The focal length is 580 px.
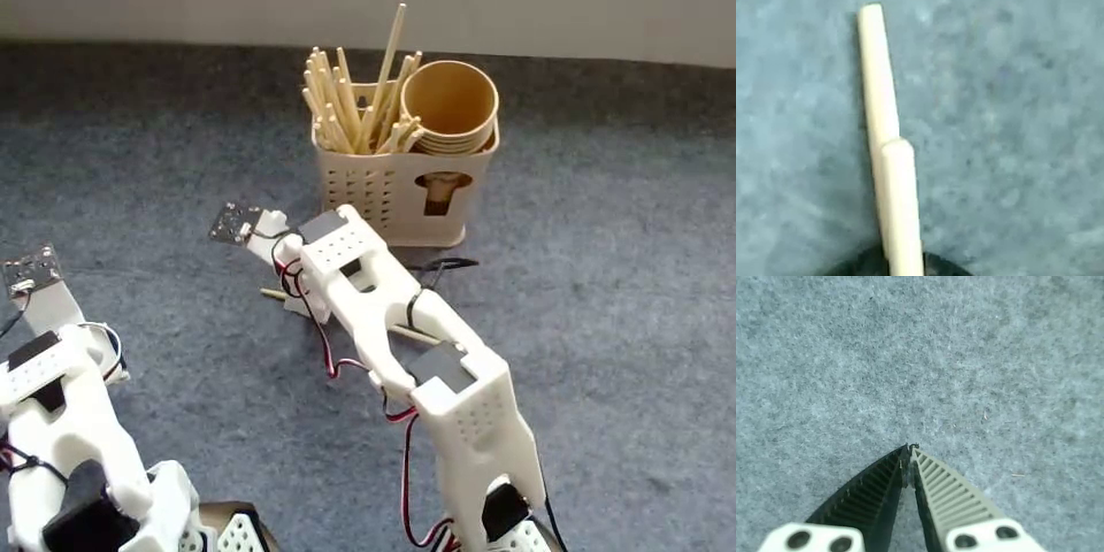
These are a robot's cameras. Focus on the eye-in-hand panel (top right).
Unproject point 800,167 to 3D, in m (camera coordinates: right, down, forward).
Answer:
(-0.023, 0.006, 0.110)

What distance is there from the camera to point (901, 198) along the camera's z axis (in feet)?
0.350

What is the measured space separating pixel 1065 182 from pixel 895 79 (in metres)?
0.039

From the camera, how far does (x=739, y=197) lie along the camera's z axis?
0.111 m

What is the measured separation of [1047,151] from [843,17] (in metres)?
0.046

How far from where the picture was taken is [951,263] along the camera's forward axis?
4.49 inches

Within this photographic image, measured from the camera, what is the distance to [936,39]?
0.104m

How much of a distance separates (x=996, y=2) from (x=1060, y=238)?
49 millimetres

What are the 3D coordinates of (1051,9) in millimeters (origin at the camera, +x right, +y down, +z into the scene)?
(23, -23, 104)

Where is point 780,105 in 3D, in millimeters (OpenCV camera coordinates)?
(-25, -6, 107)

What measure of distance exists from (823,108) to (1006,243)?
4.5 cm

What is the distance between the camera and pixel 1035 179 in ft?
0.373

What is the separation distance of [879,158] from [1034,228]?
0.115 feet

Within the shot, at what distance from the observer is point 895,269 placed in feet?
0.353

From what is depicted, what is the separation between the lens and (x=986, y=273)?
0.120 metres

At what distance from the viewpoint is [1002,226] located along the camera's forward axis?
0.116 metres

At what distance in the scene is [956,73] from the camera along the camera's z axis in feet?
0.349
